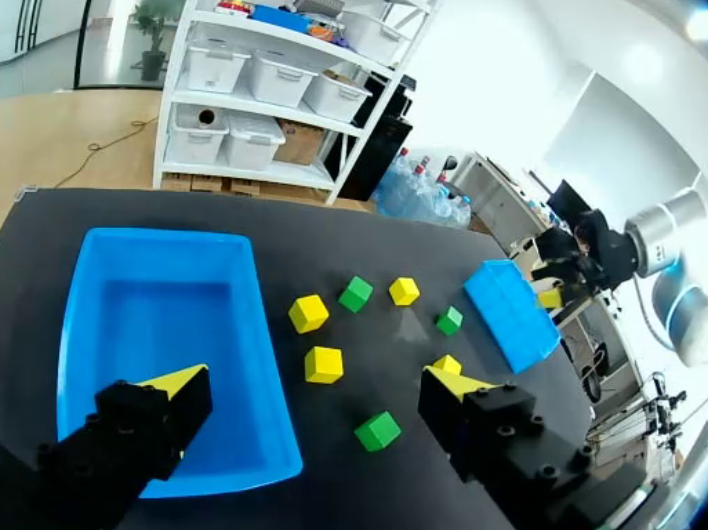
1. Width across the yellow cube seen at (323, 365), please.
~0.04 meters.
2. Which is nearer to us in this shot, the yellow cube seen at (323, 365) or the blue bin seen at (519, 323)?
The yellow cube.
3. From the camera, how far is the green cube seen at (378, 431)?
~0.25 meters.
